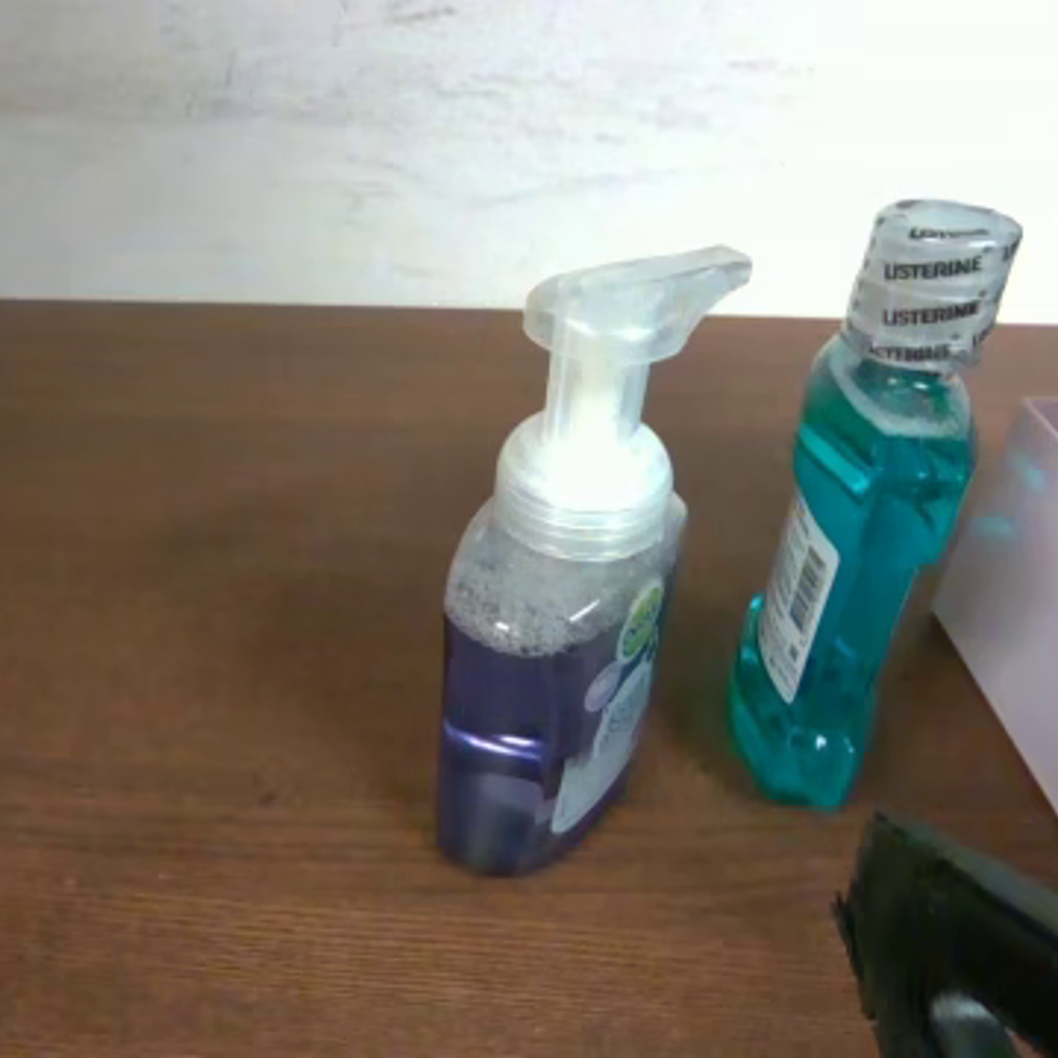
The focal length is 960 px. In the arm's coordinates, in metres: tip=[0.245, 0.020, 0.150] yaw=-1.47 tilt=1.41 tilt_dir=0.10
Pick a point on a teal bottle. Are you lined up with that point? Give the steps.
Teal bottle: at (886, 424)
Where the gripper would land, going straight down: below the picture
Gap right in the picture ~ 0.120 m
Gap up in the picture ~ 0.147 m
Picture right, in the arm's axes = (cos(yaw), sin(yaw)) = (cos(-1.47), sin(-1.47)) = (0.101, -0.995)
Picture up, in the arm's axes = (-sin(yaw), cos(yaw)) = (0.995, 0.101)
Move = gap right * picture right + gap up * picture up = 0.120 * (0.101, -0.995) + 0.147 * (0.995, 0.101) = (0.158, -0.105) m
Goal = tip + move = (0.245, 0.020) + (0.158, -0.105) = (0.403, -0.085) m
Length of the move = sqrt(0.158**2 + (-0.105)**2) = 0.190 m
Lined up (within 0.02 m)? 0.190 >= 0.02, so no
